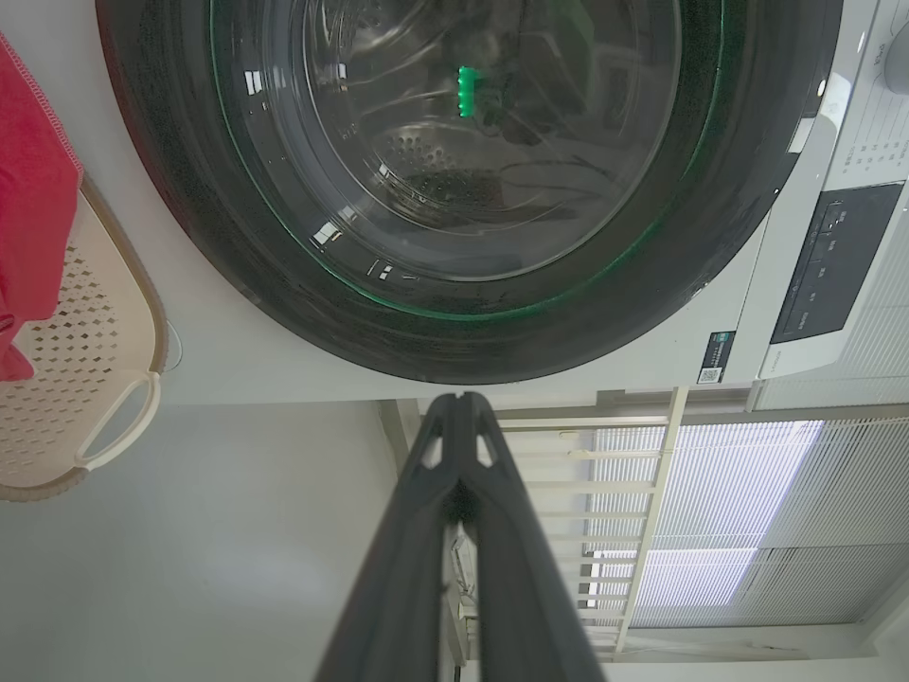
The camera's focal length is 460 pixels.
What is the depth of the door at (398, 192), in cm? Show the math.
Actual span: about 46.0 cm
Opposite edges: (160, 192), (779, 192)
Apparent span = 779 - 160 = 619 px
Depth = focal length * actual span / apparent span = 460 * 46.0 / 619 = 34.2 cm
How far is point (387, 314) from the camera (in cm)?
41.5
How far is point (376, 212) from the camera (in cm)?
42.3
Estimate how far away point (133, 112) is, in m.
0.32
